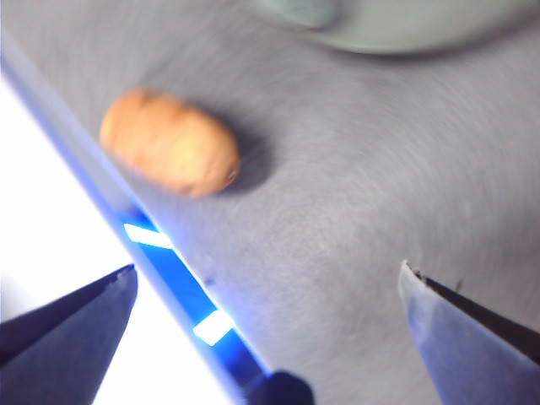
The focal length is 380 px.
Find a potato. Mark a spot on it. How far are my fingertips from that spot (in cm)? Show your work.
Where the fingertips would meet: pixel (276, 274), depth ≈ 13.4 cm
Potato: pixel (169, 143), depth ≈ 22.7 cm
Ahead = object depth - fingertip depth = 22.7 - 13.4 = 9.3 cm
Right of the fingertips ≈ -6.4 cm
Down from the fingertips ≈ -6.0 cm
Total distance = √(ahead² + right² + down²) = √(9.3² + (-6.4)² + (-6.0)²) = 12.8 cm
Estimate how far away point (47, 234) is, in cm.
29.1
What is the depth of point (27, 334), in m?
0.08
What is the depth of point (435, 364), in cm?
10.9
